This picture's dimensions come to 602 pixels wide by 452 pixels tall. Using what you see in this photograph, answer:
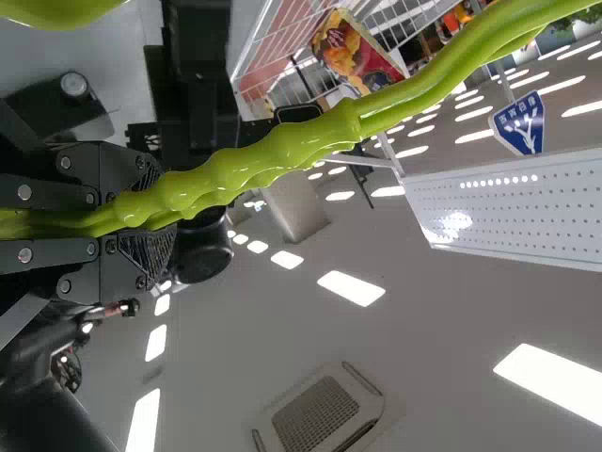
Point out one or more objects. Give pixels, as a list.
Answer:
- green handle (264, 156)

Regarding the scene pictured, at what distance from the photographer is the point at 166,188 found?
0.13 m
